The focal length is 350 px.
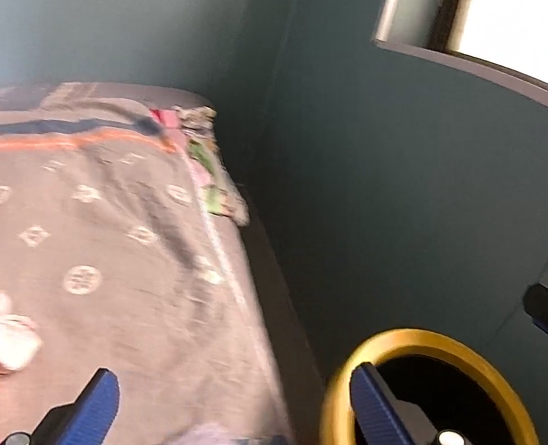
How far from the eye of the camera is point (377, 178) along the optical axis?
799mm

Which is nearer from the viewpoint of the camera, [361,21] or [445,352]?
[445,352]

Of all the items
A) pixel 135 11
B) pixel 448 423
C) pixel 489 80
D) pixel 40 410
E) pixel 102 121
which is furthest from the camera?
pixel 135 11

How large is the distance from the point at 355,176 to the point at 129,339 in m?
0.726

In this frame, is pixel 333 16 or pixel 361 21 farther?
pixel 333 16

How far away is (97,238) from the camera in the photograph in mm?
433

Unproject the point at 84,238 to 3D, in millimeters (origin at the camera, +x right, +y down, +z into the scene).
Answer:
(-258, 15, 425)

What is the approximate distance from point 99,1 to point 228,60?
0.679 m

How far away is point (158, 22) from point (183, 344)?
1518 millimetres

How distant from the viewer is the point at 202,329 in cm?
34.9

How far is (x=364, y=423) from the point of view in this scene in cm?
9.6

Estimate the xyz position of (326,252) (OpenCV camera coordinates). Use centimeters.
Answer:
(15.2, 8.5, 99.4)

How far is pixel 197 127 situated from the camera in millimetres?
931

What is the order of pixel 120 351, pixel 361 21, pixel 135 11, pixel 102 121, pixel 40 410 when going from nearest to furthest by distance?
pixel 40 410 < pixel 120 351 < pixel 102 121 < pixel 361 21 < pixel 135 11

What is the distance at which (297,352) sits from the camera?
96.9 centimetres

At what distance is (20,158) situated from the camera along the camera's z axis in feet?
1.769

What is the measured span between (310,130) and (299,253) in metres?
0.431

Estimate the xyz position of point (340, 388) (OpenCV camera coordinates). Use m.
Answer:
(0.057, 0.131, 0.252)

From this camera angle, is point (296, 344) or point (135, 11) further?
point (135, 11)

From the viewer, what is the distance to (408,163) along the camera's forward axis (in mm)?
701

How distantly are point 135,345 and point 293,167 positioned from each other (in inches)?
41.88

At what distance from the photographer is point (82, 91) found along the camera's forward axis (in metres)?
1.207

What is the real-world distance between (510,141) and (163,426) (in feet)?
1.972
